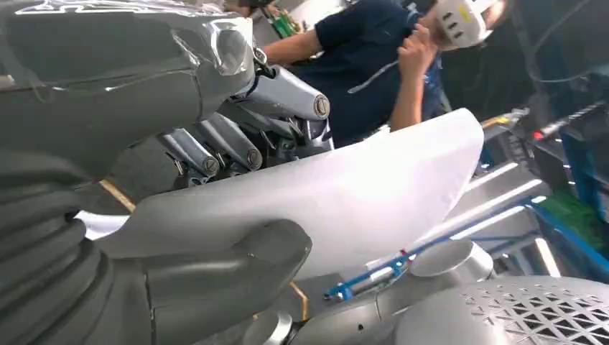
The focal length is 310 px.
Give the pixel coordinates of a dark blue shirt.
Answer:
(359, 65)

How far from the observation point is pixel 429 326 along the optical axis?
0.14m

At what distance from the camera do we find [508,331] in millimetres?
126

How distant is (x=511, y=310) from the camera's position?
139 millimetres

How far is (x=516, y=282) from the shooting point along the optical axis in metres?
0.17

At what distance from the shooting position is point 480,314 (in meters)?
0.14

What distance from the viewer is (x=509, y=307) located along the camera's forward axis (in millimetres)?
142
